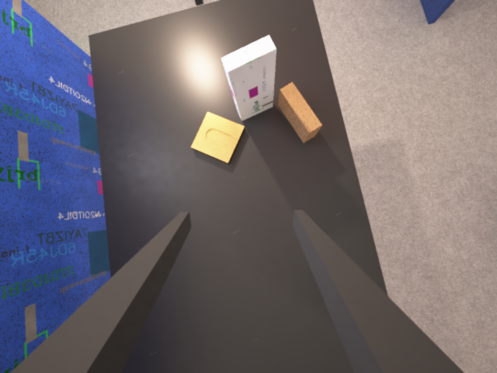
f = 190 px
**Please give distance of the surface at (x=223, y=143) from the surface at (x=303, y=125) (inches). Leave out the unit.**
7.7

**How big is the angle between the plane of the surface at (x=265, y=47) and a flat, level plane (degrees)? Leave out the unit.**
0

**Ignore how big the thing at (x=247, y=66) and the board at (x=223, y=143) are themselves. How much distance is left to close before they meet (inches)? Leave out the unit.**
0.6

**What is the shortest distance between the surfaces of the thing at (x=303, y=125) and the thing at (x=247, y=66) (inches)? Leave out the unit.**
0.5

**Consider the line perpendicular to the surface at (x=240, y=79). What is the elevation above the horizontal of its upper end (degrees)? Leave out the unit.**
0

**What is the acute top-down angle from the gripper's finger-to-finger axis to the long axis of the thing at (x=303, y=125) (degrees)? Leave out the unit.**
60

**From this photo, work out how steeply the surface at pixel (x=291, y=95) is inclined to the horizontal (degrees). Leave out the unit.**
0

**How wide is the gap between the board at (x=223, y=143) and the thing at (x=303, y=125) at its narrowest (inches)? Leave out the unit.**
4.1

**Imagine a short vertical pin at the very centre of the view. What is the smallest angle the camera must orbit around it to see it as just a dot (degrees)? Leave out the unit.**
8

